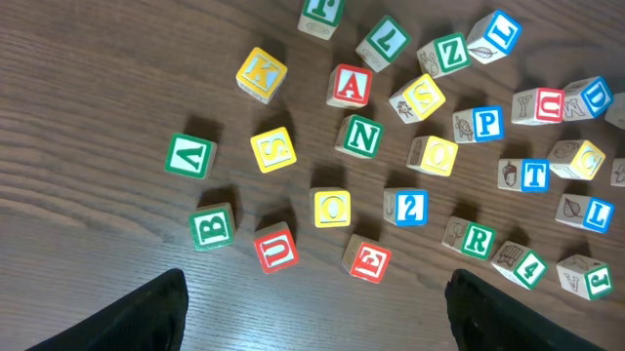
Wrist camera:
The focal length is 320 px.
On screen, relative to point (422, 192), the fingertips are lower.
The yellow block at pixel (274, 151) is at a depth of 9.9 in.
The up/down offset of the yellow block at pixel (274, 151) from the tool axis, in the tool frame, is 0.8 in down.
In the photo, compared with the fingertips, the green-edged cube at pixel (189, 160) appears higher.
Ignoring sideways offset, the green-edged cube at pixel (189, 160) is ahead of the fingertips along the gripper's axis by 6.0 in.
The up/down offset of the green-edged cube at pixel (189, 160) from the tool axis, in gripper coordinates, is 0.9 in down.
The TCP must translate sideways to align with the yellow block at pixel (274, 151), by 1.2 in left.
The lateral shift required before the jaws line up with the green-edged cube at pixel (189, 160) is 3.7 in left.
